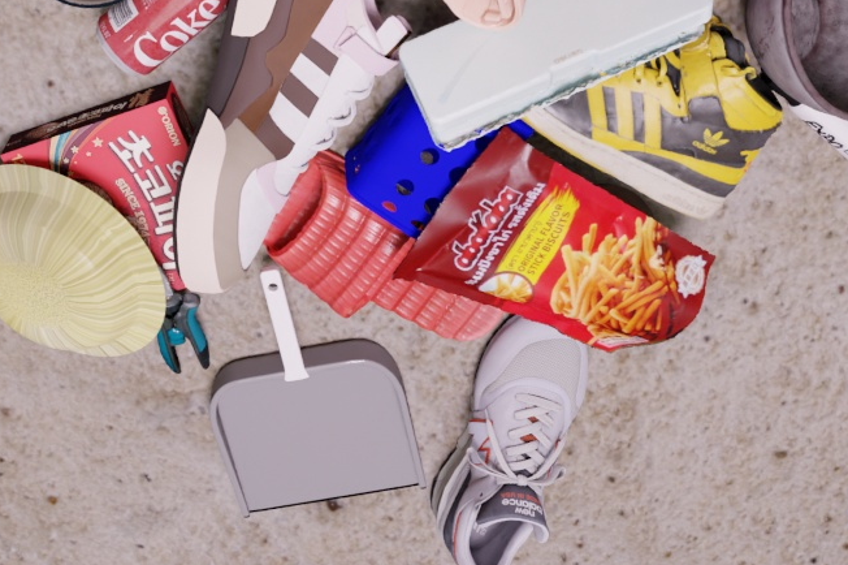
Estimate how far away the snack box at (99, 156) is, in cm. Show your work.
Opposite edges: (171, 83), (171, 290)
Real size parallel to the image plane ≈ 15.8 cm
Size in the image = 290 − 83 = 207 px
Focal length ≈ 1190 px
Distance = focal length × real size / size in the image = 1190 × 15.8 / 207 = 90.8 cm
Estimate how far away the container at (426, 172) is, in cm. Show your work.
Opposite edges: (493, 130), (410, 237)
Real size parallel to the image plane ≈ 9.8 cm
Size in the image = √((493 − 410)² + (237 − 130)²) = 135 px
Distance = focal length × real size / size in the image = 1190 × 9.8 / 135 = 86.4 cm
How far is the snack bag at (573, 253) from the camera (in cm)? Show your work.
Opposite edges: (448, 192), (678, 333)
Real size parallel to the image plane ≈ 19.4 cm
Size in the image = √((678 − 448)² + (333 − 192)²) = 270 px
Distance = focal length × real size / size in the image = 1190 × 19.4 / 270 = 85.5 cm
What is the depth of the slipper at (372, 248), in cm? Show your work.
Opposite edges: (308, 163), (486, 334)
Real size parallel to the image plane ≈ 19.0 cm
Size in the image = √((486 − 308)² + (334 − 163)²) = 247 px
Distance = focal length × real size / size in the image = 1190 × 19.0 / 247 = 91.5 cm
